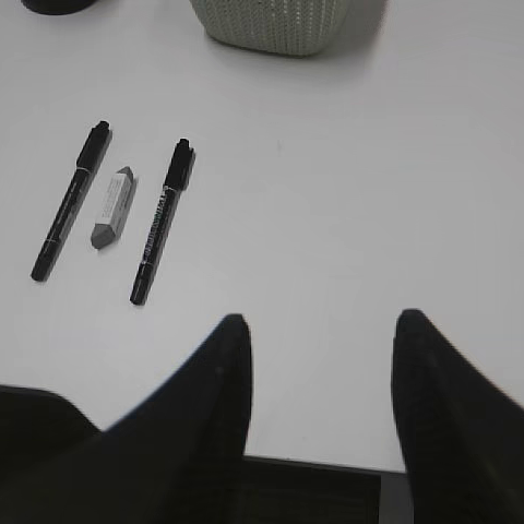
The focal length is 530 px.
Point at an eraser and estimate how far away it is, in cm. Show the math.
Pixel: (116, 202)
Opposite edges: (101, 248), (128, 167)
Apparent size = sqrt((128 - 101)**2 + (248 - 167)**2) = 85 px
Physical size ~ 6.2 cm
Depth = focal length * physical size / apparent size = 530 * 6.2 / 85 = 38.7 cm
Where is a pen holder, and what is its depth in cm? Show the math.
Pixel: (296, 27)
Opposite edges: (205, 27), (338, 27)
Apparent size = 338 - 205 = 133 px
Physical size ~ 11.7 cm
Depth = focal length * physical size / apparent size = 530 * 11.7 / 133 = 46.6 cm
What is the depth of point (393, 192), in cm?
41.1
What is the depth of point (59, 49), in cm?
47.5
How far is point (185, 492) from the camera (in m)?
0.065
